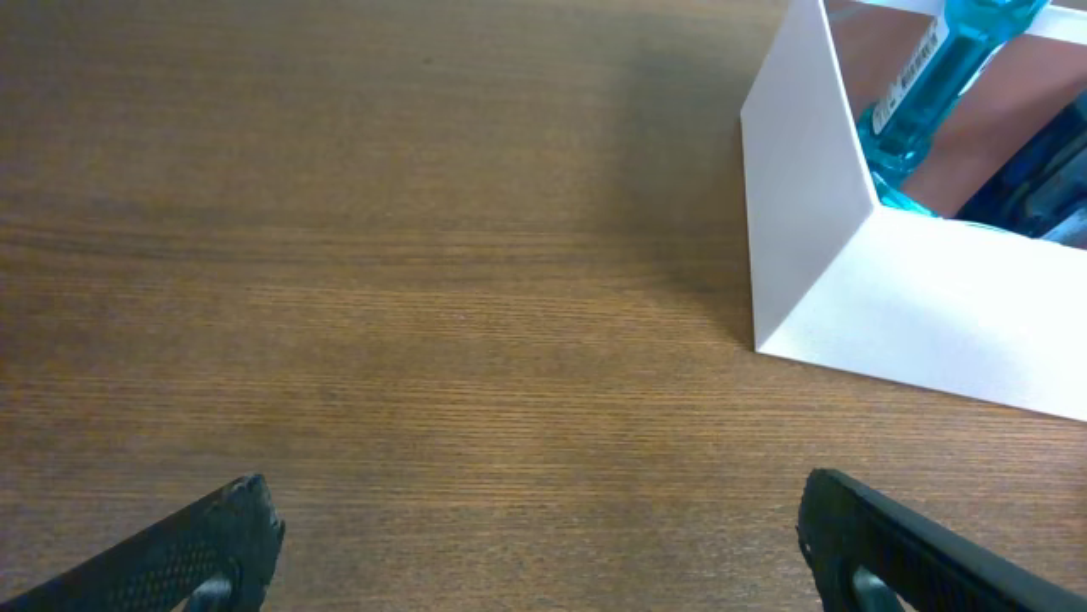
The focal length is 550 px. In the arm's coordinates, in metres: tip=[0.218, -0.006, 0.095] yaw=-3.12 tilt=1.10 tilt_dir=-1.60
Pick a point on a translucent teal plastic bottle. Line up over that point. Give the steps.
Translucent teal plastic bottle: at (975, 26)
Going straight down, the gripper lands at: (508, 603)
Offset right in the image ≈ 0.188 m
Offset up in the image ≈ 0.211 m
Image right, in the arm's axes = (cos(yaw), sin(yaw)) = (cos(-3.12), sin(-3.12)) = (-1.000, -0.022)
Image up, in the arm's axes = (-sin(yaw), cos(yaw)) = (0.022, -1.000)
Move = offset right * image right + offset up * image up = 0.188 * (-1.000, -0.022) + 0.211 * (0.022, -1.000) = (-0.183, -0.215) m
Target = tip + move = (0.218, -0.006) + (-0.183, -0.215) = (0.035, -0.221) m
Length of the move = sqrt((-0.183)^2 + (-0.215)^2) = 0.282 m
Lined up before moving (within 0.02 m)? 0.282 >= 0.02, so no
